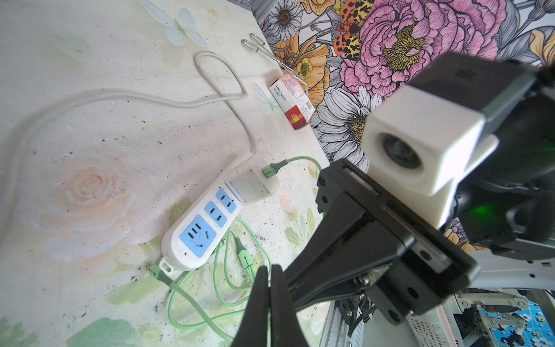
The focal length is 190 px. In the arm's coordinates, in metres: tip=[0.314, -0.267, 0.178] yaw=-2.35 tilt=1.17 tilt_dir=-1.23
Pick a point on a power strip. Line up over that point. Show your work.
Power strip: pixel (191, 237)
Where the gripper would land: (149, 281)
Offset right in the picture ~ 0.024 m
Offset up in the picture ~ 0.040 m
Picture right, in the arm's axes = (cos(yaw), sin(yaw)) = (cos(-2.35), sin(-2.35)) = (-0.703, -0.711)
Picture up, in the arm's axes = (-sin(yaw), cos(yaw)) = (0.711, -0.703)
Move = offset right * picture right + offset up * picture up = 0.024 * (-0.703, -0.711) + 0.040 * (0.711, -0.703) = (0.012, -0.045) m
New position = tip + move = (0.314, -0.267) + (0.012, -0.045) = (0.326, -0.312) m
Length of the move = sqrt(0.012**2 + (-0.045)**2) = 0.047 m
Already lined up (within 0.02 m)? 0.047 >= 0.02, so no
